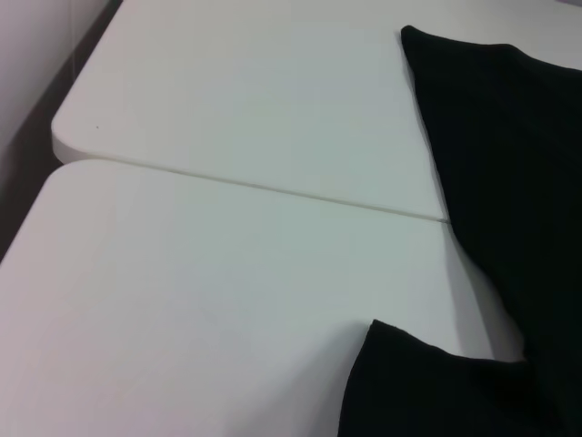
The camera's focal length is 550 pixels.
Checking point (83, 135) against point (125, 80), the farther from the camera turns out to be point (125, 80).
Comparing point (450, 190) and point (124, 180), the more distant object is point (450, 190).
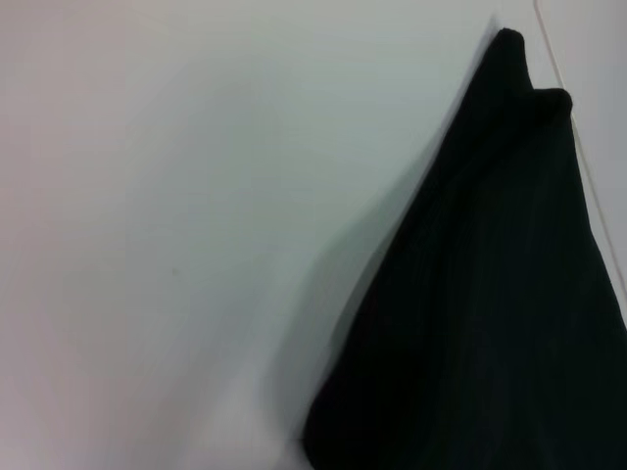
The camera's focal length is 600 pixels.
Checking point (24, 101) against point (293, 363), the farther from the camera turns out to be point (293, 363).
Comparing point (520, 174) and point (596, 128), the more distant object is point (596, 128).
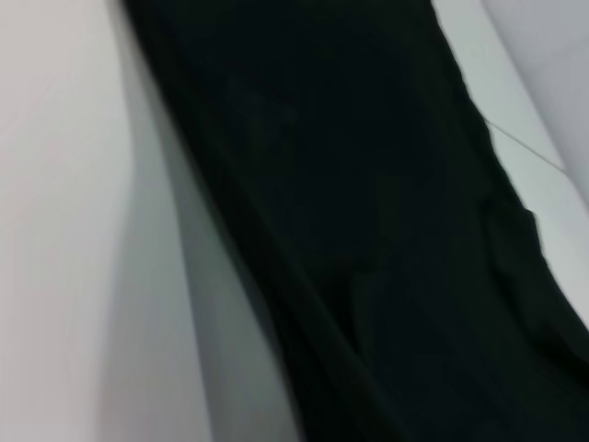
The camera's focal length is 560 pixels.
Checking point (63, 41) against point (506, 155), the farther from the camera turns out to be point (506, 155).
Comparing point (483, 24) and point (84, 20), the more distant object is point (483, 24).
